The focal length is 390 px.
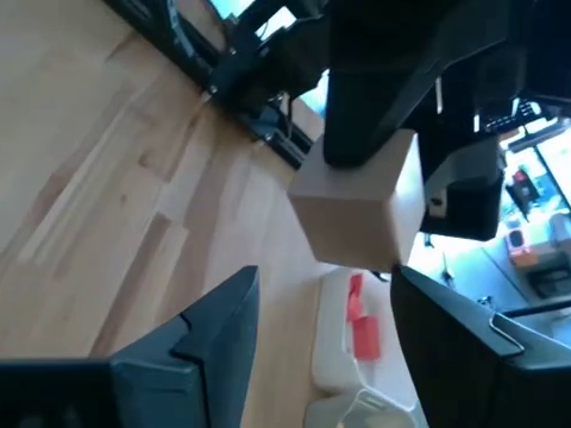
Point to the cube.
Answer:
(359, 205)

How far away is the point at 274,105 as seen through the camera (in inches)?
24.00

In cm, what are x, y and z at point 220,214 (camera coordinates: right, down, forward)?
(-8.4, 0.1, 50.5)

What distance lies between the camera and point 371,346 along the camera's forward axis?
0.595 m

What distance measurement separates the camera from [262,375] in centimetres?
46.1

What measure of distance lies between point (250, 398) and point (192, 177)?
0.273 meters

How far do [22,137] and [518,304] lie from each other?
17.562 ft

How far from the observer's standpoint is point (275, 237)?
1.863 ft

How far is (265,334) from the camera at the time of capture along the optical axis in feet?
1.598

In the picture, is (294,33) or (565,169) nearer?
(294,33)

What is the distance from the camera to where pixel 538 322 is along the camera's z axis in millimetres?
4061

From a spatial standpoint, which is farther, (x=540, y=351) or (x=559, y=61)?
(x=559, y=61)

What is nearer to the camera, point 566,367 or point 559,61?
point 566,367

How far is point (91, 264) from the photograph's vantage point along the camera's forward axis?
14.22 inches

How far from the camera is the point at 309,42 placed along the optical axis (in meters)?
0.493

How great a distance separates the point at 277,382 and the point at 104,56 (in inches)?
17.46

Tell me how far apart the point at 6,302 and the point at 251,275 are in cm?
29.7

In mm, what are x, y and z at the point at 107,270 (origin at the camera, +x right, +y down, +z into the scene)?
(-170, 54, 371)
